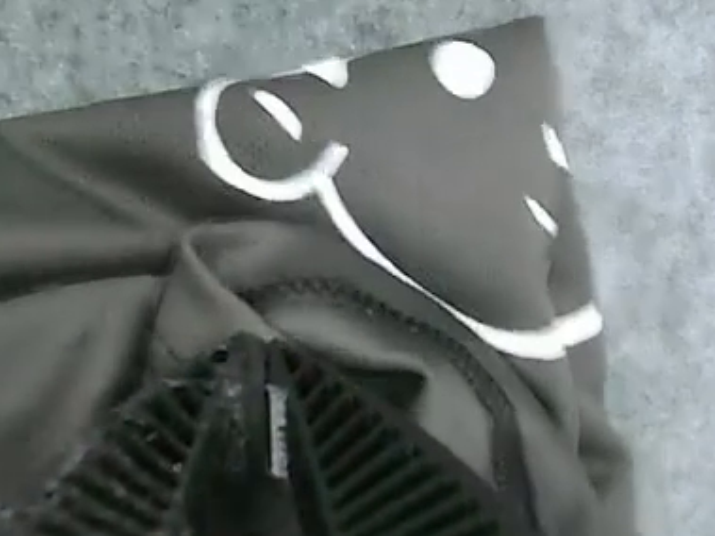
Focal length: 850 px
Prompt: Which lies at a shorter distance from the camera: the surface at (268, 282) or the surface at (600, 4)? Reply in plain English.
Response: The surface at (268, 282) is nearer.

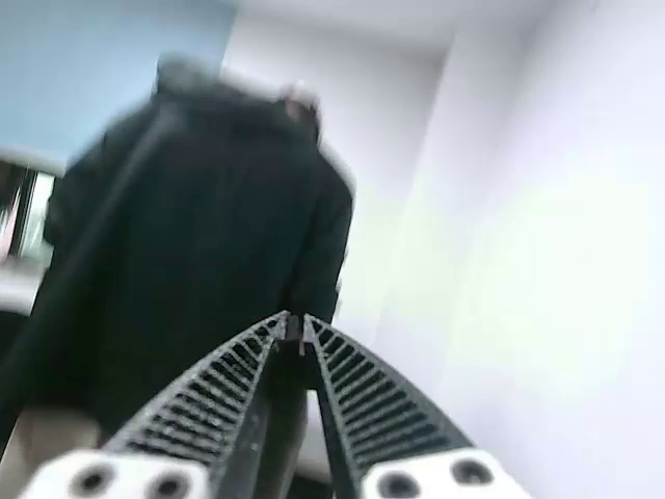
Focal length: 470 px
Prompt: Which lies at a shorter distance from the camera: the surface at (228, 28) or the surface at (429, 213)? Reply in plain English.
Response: The surface at (429, 213) is nearer.

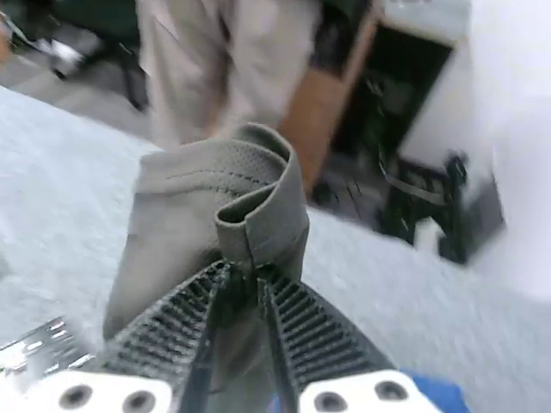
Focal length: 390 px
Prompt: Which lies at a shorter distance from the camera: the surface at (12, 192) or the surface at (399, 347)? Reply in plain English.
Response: The surface at (399, 347) is nearer.

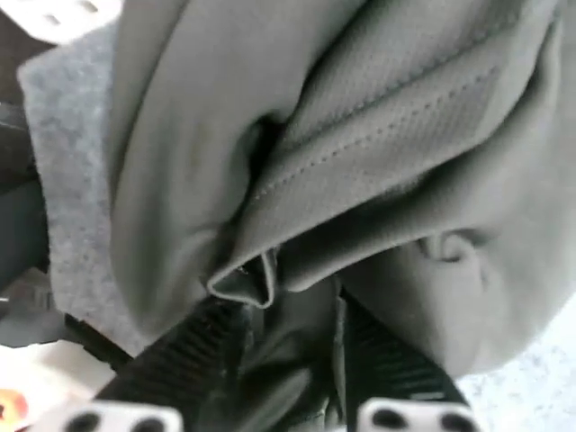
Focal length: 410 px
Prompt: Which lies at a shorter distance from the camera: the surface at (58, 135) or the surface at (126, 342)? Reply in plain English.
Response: The surface at (58, 135) is nearer.

